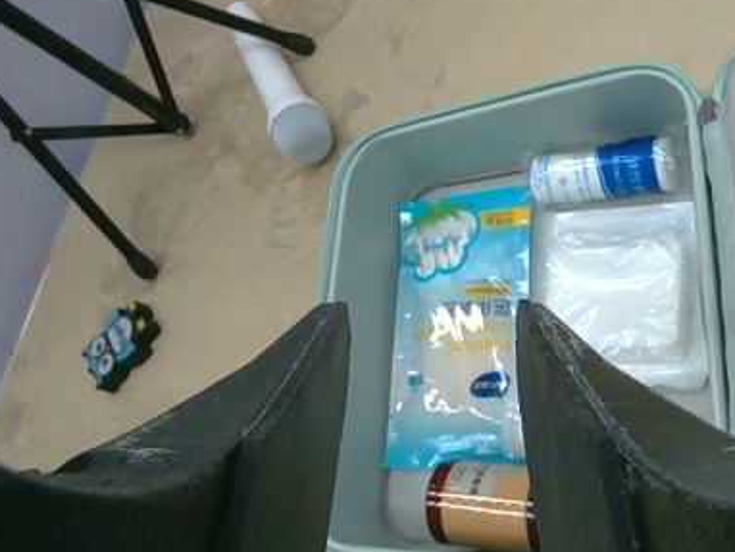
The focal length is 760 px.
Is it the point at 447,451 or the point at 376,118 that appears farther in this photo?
the point at 376,118

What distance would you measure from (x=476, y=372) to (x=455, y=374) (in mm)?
14

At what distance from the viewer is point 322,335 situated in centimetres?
12.4

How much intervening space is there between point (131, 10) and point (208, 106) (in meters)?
0.145

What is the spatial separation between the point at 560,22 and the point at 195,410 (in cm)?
50.3

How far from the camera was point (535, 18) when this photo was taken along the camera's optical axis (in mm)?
541

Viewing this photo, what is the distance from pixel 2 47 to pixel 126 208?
0.793ft

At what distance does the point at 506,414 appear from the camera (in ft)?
1.417

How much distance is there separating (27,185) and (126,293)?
237mm

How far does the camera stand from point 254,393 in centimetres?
9.9

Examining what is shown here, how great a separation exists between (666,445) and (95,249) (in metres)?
0.750

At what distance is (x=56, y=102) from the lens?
34.36 inches

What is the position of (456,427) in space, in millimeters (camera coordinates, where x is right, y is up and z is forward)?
(53, -88, 445)

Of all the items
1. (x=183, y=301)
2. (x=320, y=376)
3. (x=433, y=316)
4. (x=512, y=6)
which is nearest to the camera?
(x=320, y=376)

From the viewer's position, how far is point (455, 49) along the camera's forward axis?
0.578 metres

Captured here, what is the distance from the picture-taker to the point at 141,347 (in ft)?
2.134

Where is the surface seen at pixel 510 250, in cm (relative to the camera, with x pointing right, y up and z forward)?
(8.9, 1.6, 46.2)

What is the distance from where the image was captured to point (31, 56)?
2.776ft

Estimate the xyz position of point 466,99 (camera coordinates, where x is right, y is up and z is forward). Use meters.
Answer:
(0.074, 0.132, 0.553)

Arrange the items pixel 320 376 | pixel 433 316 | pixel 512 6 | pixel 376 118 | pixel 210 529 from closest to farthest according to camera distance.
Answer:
pixel 210 529 < pixel 320 376 < pixel 433 316 < pixel 512 6 < pixel 376 118

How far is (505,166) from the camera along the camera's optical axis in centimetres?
48.8

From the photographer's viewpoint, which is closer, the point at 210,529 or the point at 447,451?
the point at 210,529

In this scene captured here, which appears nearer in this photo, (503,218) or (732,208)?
(732,208)
